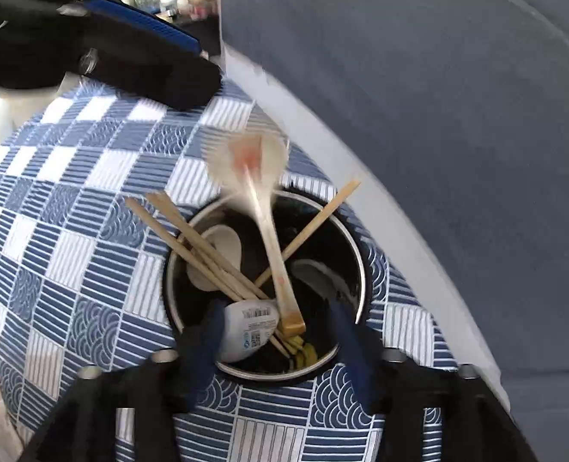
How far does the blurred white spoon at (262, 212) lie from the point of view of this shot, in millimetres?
139
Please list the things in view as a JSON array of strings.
["round dark container", "wooden sticks", "spoon", "white item with a printed label", "patterned cloth", "black gripper parts"]
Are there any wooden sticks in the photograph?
Yes, there are several wooden sticks.
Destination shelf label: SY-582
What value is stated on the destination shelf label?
SY-582
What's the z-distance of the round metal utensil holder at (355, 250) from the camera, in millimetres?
136
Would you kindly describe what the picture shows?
The picture shows a view from above of a round container holding various utensils on a patterned cloth, with parts of a black gripper at the edges.
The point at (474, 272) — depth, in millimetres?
253
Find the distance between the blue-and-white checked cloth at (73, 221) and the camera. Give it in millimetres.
288
